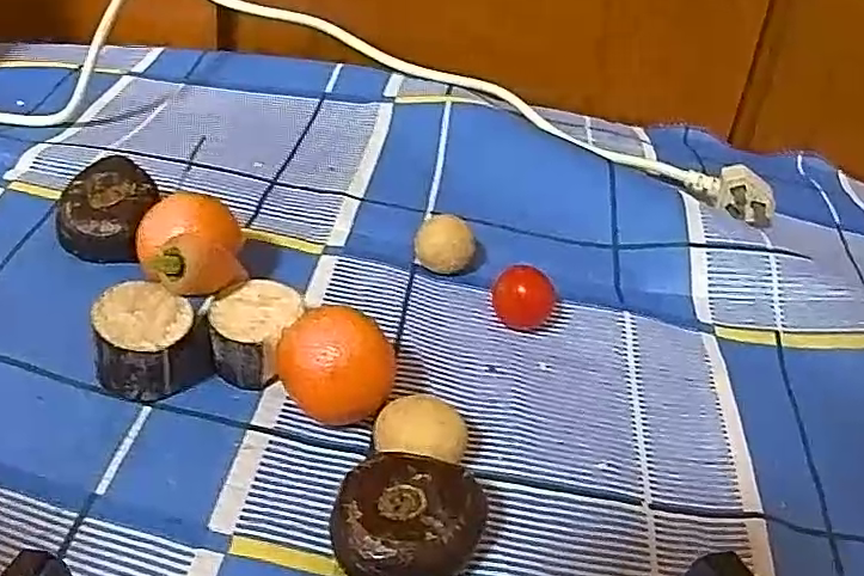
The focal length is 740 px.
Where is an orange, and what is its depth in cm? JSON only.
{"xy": [335, 357], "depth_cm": 22.2}
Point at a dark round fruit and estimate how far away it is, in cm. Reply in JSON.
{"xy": [408, 519], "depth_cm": 18.8}
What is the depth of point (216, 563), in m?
0.192
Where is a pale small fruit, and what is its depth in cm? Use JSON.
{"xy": [415, 422], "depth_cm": 21.9}
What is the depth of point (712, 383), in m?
0.273
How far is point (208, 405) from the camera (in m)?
0.239
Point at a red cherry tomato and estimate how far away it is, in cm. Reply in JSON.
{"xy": [521, 293], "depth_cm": 27.9}
